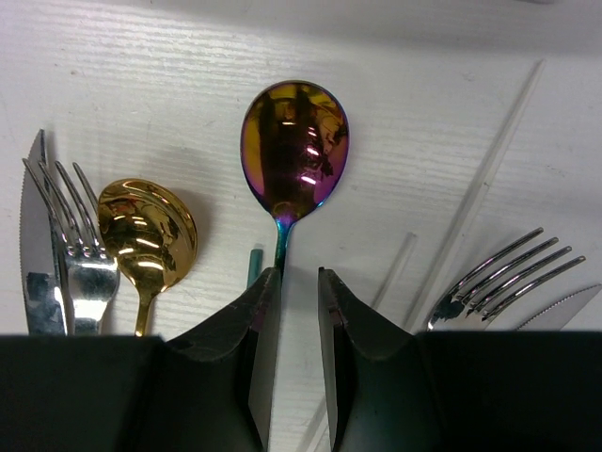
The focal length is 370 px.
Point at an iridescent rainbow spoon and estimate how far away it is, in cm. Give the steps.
Location: (295, 131)
Edge pixels: (241, 144), (327, 196)
Size in the image = √((327 − 241)² + (196 − 144)²) = 100 px
Real size ≈ 3.7 cm
Distance from the camera = focal length × real size / size in the image = 370 × 3.7 / 100 = 13.7 cm
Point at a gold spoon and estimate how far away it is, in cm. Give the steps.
Location: (147, 226)
Edge pixels: (117, 262), (196, 235)
Size in the image = √((196 − 117)² + (262 − 235)²) = 83 px
Real size ≈ 3.1 cm
Distance from the camera = focal length × real size / size in the image = 370 × 3.1 / 83 = 13.8 cm
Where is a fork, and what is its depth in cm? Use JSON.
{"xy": [90, 278], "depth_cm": 16.2}
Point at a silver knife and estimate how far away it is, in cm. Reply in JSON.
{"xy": [562, 310], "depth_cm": 15.9}
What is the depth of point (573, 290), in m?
0.157
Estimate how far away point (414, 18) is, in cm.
13.8
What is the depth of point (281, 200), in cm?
13.8
